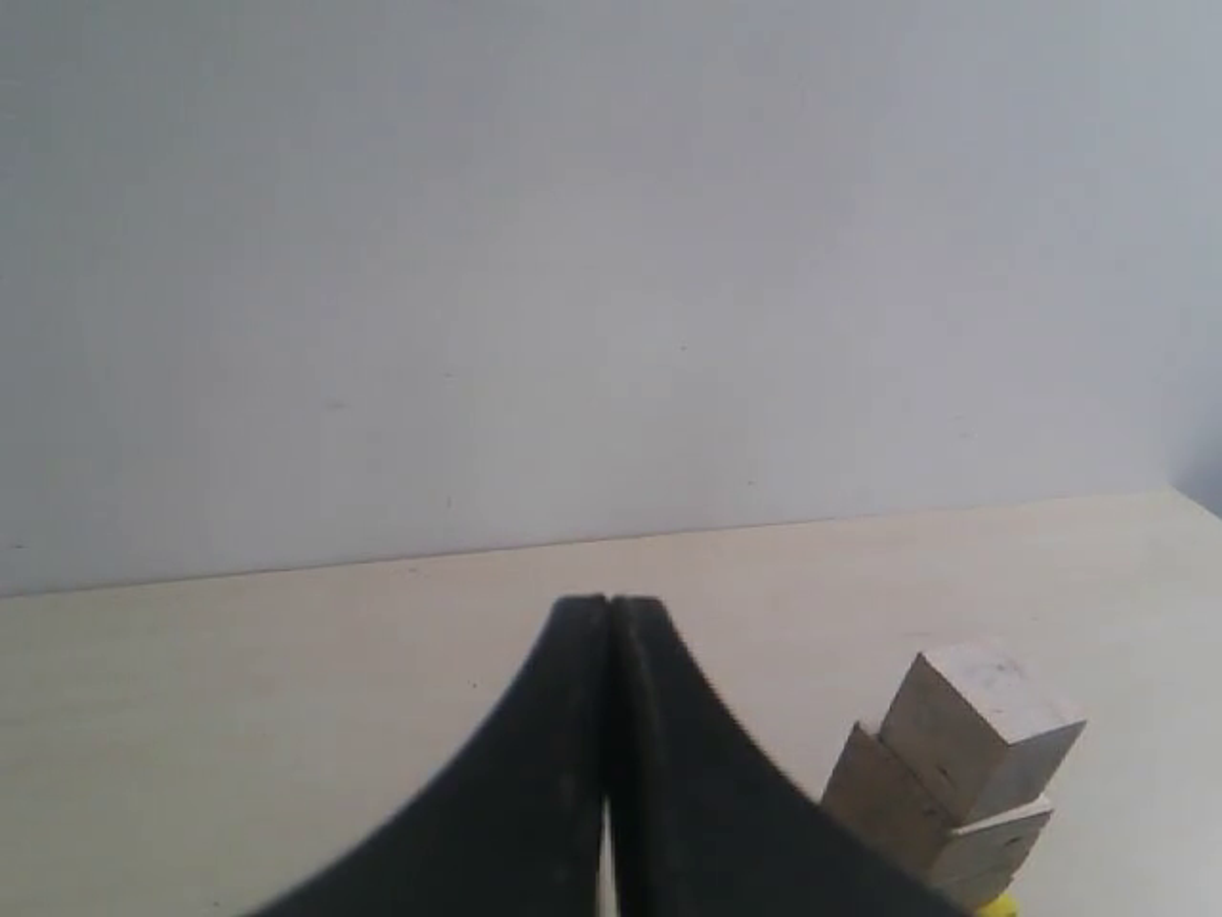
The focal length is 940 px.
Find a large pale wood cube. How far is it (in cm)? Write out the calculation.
Location: (982, 736)
Edge pixels: (927, 787), (1023, 673)
Span in the image = sqrt((1023 - 927)**2 + (787 - 673)**2) = 149 px
Physical span ~ 4.7 cm
Depth = focal length * physical span / span in the image = 940 * 4.7 / 149 = 29.7 cm
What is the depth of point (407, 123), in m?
0.507
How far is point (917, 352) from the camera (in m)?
0.752
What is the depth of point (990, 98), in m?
0.642
